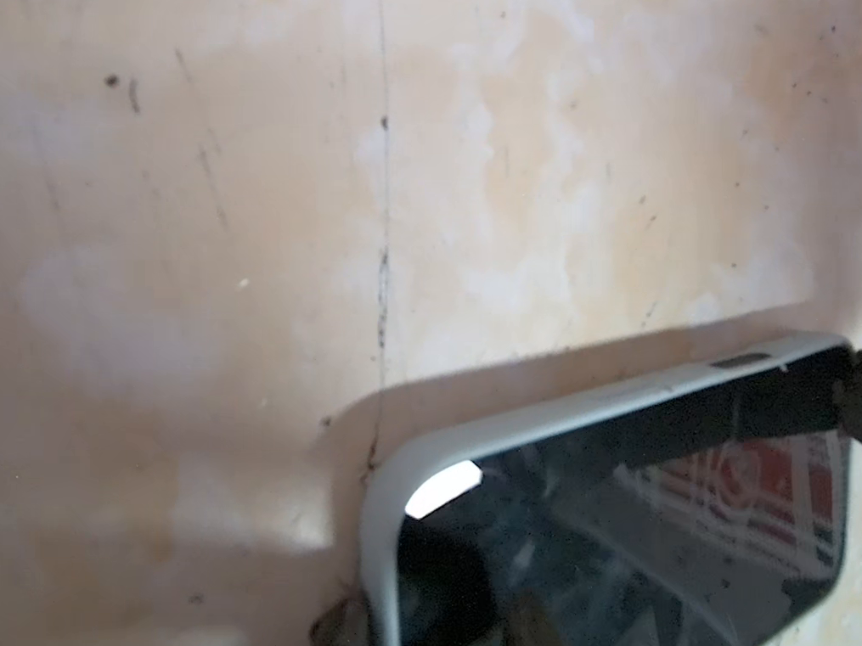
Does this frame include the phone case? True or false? True
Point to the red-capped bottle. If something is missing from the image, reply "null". null
